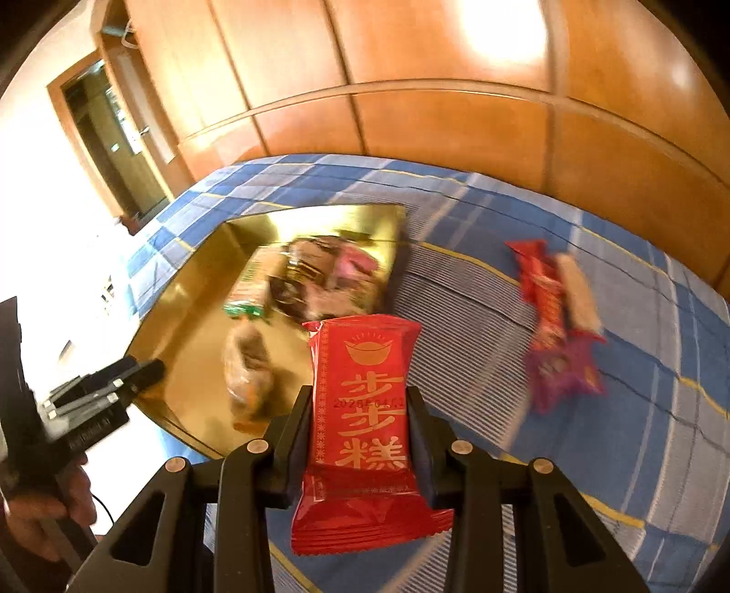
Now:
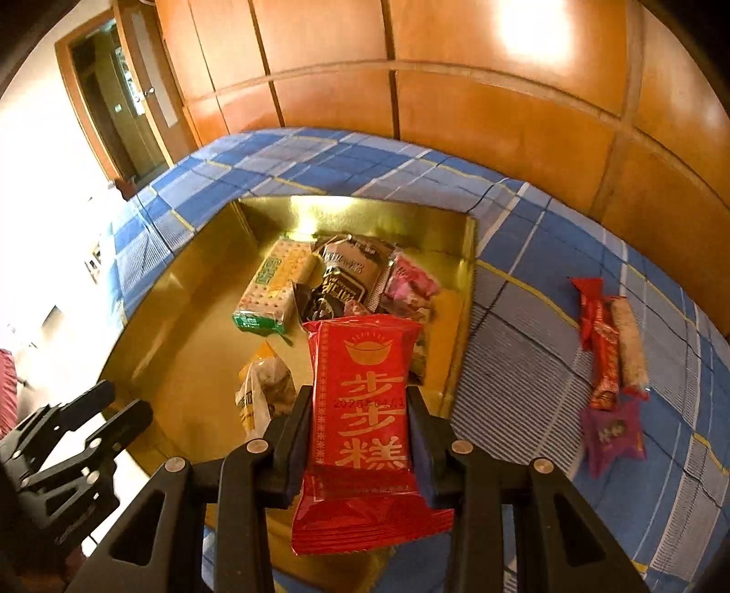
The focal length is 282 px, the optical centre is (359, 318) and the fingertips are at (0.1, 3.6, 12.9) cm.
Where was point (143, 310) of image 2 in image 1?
[154, 314]
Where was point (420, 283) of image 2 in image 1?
[363, 263]
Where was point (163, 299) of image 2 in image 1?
[170, 304]
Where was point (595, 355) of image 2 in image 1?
[536, 304]
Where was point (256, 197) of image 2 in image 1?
[241, 217]
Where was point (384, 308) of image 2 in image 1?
[338, 287]
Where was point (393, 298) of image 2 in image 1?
[344, 278]
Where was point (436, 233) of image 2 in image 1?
[385, 226]
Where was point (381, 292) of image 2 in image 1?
[335, 275]
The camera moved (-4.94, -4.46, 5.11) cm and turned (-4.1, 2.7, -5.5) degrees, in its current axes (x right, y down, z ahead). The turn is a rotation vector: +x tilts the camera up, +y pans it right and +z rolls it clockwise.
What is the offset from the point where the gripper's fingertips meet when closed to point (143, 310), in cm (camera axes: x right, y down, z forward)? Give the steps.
In image 1: (154, 314)
Lens distortion: too large to triangulate
Depth ≈ 21.9 cm
Right of the camera ≈ -21.3 cm
Down from the camera ≈ -0.7 cm
Offset = (right, down, depth) − fingertips = (-21.3, -0.7, 21.9) − (0.1, 3.6, 12.9) = (-21.4, -4.3, 9.0) cm
Between the fingers? no
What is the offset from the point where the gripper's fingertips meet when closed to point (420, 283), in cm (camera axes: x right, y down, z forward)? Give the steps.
In image 1: (363, 263)
Lens distortion: small
Corrected for the turn = (363, 263) rotated by (4.1, -2.7, 5.5) degrees = (356, 242)
Shift in x = 356 − 420 = -64 px
Pixels from centre = 356 − 359 = -3 px
Depth = (focal length × move right − pixels from centre × move ahead) ÷ shift = (282 × (-4.94) − (-3) × 5.11) ÷ (-64) = (-1393.08 − (-15.33)) ÷ (-64) = -1377.75 ÷ (-64) = 21.5 cm
Right of the camera ≈ 4.8 cm
Down from the camera ≈ -2.7 cm
Offset = (right, down, depth) − fingertips = (4.8, -2.7, 21.5) − (0.1, 3.6, 12.9) = (4.7, -6.3, 8.6) cm
Between the fingers? no
